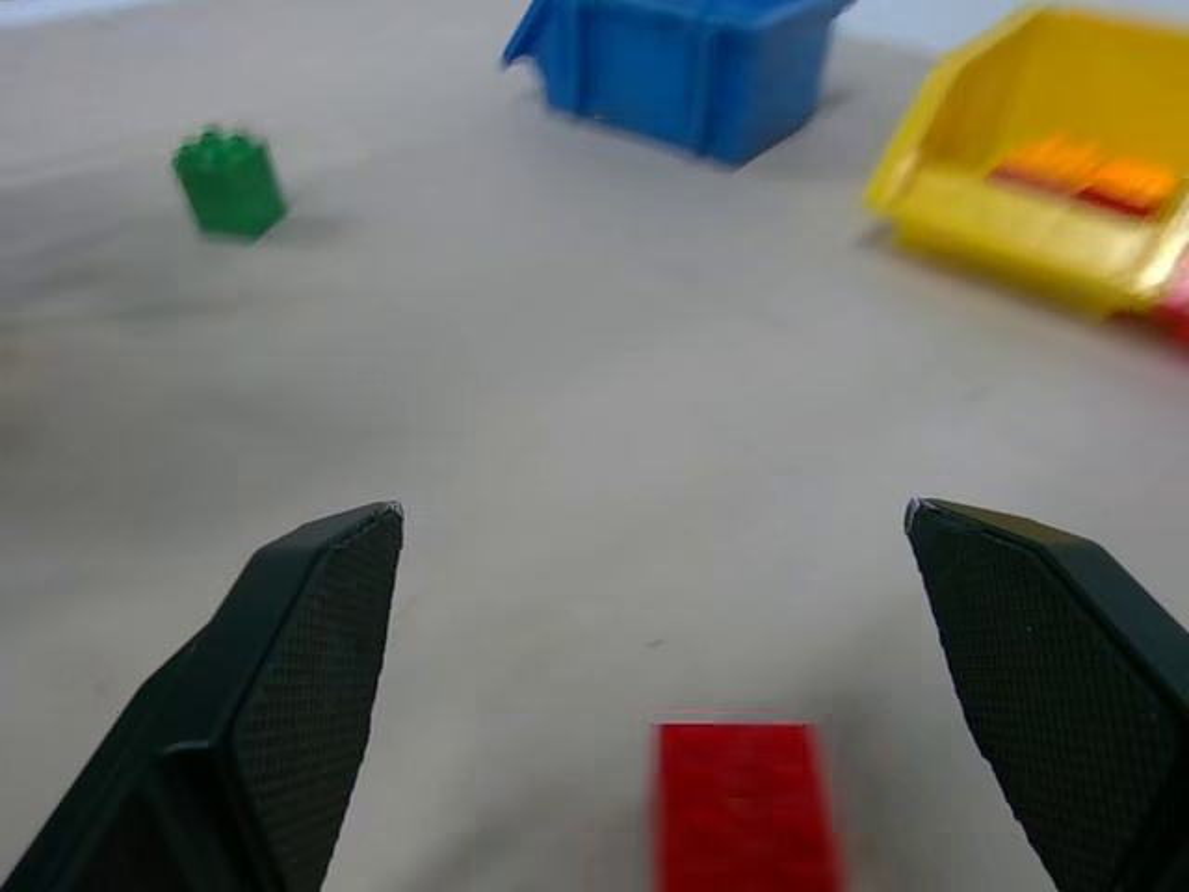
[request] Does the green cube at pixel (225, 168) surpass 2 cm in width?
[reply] yes
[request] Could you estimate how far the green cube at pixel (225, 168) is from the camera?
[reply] around 31.9 cm
